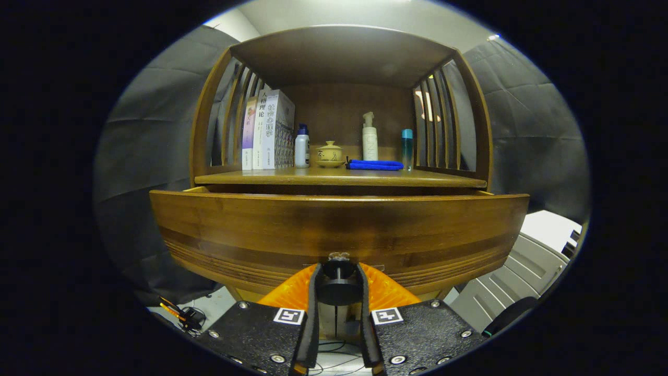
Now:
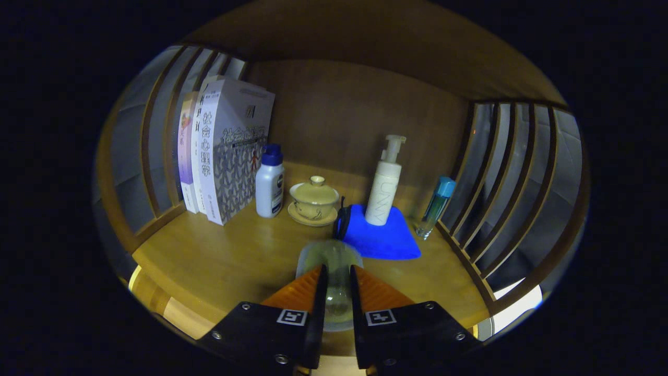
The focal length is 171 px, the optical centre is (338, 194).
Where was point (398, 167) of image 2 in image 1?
[374, 128]
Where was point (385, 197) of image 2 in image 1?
[371, 144]
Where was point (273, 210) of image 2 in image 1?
[306, 161]
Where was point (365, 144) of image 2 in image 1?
[353, 127]
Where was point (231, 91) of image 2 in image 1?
[281, 96]
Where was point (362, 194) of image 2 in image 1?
[358, 154]
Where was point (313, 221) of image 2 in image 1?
[331, 161]
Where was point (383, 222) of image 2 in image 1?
[375, 159]
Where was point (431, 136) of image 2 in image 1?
[391, 115]
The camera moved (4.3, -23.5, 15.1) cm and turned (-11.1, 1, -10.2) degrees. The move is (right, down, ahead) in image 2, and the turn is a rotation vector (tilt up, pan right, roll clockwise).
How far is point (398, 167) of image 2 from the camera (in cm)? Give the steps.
Same point in image 1: (374, 128)
Lens distortion: too large to triangulate
Depth by eye ≈ 26.7 cm
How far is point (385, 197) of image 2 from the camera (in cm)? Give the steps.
Same point in image 1: (371, 144)
Lens distortion: too large to triangulate
Depth by eye ≈ 28.2 cm
